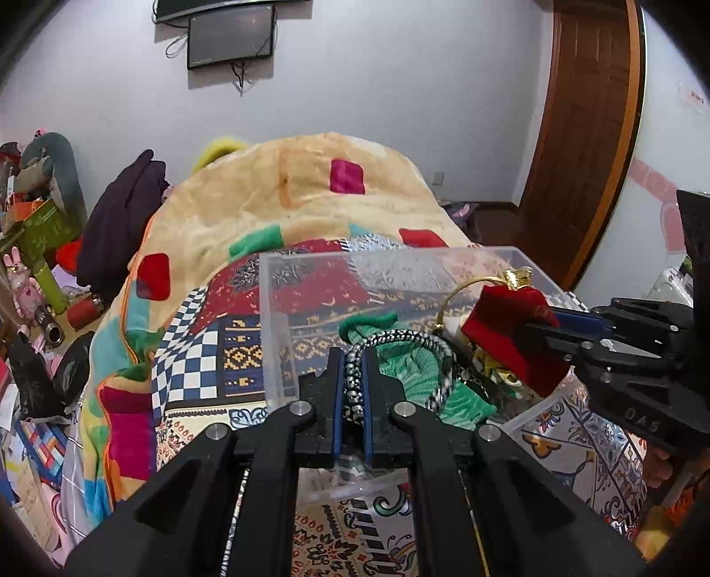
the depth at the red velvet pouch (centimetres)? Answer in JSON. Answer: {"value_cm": 14.5}
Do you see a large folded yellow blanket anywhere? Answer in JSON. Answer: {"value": true}
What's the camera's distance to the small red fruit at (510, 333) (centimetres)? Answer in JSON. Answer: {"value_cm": null}
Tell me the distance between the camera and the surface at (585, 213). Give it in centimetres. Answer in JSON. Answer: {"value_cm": 134.1}
